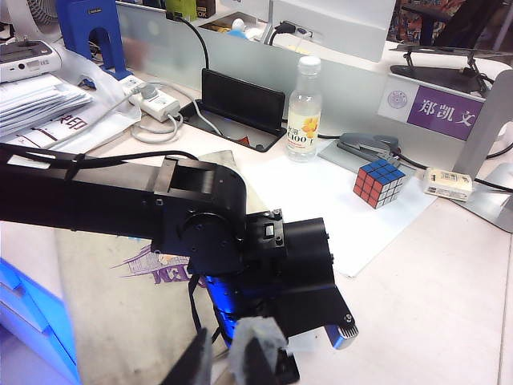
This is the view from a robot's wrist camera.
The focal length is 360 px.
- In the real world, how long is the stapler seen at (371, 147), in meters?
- 0.125 m
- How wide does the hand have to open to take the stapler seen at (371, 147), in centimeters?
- 5.4 cm
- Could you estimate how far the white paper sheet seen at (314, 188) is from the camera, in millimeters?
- 698 mm
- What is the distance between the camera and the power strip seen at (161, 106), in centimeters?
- 83.3 cm
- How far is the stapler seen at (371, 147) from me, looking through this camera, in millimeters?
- 761 mm
